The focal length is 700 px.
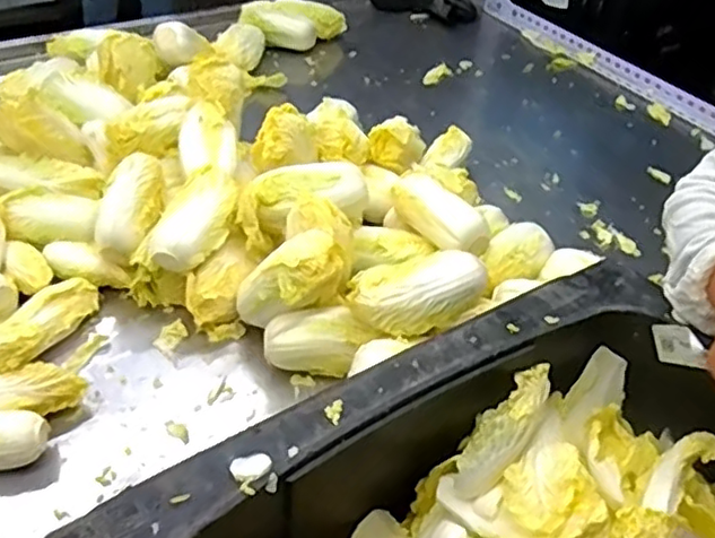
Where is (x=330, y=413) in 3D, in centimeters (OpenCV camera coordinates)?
(-2.0, 10.9, 52.8)

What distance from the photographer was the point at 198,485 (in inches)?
18.80

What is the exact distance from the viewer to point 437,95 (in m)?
1.281

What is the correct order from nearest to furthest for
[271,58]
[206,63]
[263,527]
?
[263,527]
[206,63]
[271,58]

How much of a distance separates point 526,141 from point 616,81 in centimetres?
32.3

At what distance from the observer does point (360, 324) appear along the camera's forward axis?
28.29 inches

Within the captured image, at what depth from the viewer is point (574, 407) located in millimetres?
656

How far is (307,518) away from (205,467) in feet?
0.476

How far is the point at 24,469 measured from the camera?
2.136 ft

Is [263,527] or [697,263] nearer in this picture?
[263,527]

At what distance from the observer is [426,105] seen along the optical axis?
1239mm

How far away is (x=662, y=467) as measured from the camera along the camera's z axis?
1.889ft

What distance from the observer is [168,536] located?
44.9cm

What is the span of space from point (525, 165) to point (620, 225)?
0.612 ft

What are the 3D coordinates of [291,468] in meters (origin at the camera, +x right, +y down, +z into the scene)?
(-0.046, 0.140, 0.490)

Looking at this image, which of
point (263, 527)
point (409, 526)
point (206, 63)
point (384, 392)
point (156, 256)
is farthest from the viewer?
point (206, 63)

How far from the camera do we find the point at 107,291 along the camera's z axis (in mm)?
829

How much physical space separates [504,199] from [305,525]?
0.590 meters

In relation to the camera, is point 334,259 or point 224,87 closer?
point 334,259

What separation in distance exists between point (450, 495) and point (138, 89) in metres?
0.745

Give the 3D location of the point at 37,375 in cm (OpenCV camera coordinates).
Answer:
(-30.6, 10.2, 67.5)

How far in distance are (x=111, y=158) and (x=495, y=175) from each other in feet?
1.824

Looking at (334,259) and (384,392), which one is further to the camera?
(334,259)
